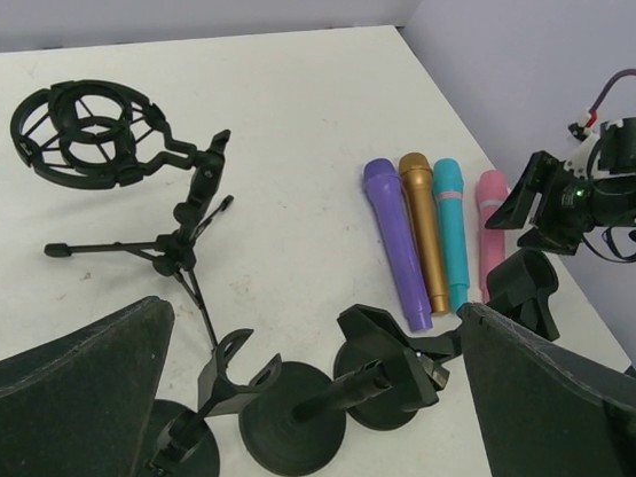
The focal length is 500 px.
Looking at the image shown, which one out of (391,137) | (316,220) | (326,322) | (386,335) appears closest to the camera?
(386,335)

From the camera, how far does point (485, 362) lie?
12.2 centimetres

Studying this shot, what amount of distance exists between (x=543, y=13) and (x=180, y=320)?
2.278 feet

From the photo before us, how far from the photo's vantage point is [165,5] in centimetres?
63.3

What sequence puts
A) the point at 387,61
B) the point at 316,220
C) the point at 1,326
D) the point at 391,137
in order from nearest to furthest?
the point at 1,326, the point at 316,220, the point at 391,137, the point at 387,61

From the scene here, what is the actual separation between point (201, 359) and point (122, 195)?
0.20 metres

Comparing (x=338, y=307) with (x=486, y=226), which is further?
(x=486, y=226)

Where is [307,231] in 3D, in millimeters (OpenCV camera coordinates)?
(-12, -9, 612)

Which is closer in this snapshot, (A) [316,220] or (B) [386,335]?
(B) [386,335]

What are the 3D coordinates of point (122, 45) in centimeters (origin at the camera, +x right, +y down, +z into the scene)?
(-24.8, -24.5, 63.9)

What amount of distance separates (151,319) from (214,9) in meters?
0.64

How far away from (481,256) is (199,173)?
0.48m

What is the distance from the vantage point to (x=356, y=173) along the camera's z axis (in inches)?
27.30

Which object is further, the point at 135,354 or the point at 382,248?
the point at 382,248

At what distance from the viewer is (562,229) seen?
60.1 cm

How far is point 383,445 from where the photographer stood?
1.698 ft

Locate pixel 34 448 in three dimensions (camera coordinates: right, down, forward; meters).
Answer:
(-0.048, 0.035, 0.083)

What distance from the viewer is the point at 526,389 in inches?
3.78

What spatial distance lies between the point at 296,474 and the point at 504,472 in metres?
0.40

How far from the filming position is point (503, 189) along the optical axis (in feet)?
2.49

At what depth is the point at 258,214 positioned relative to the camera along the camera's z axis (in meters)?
0.59

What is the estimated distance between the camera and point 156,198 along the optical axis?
21.59 inches

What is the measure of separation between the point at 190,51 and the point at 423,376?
0.55 meters
